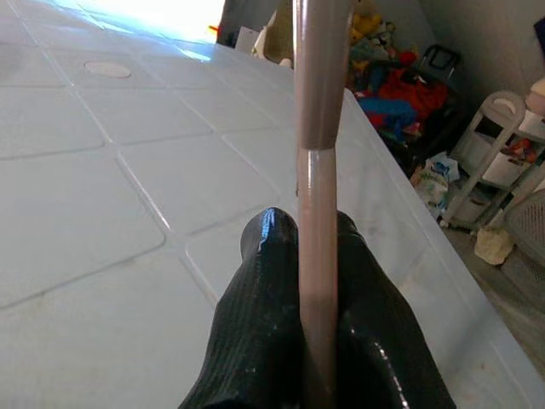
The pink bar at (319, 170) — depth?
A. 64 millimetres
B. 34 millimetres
A
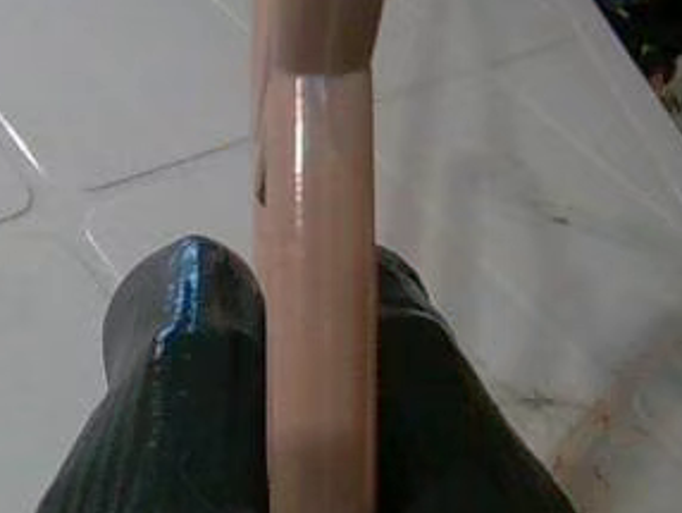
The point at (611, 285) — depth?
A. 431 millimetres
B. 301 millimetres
B
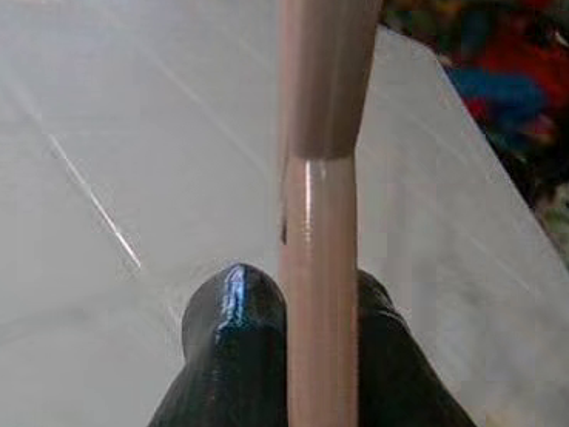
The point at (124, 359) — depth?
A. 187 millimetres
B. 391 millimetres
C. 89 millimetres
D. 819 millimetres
A
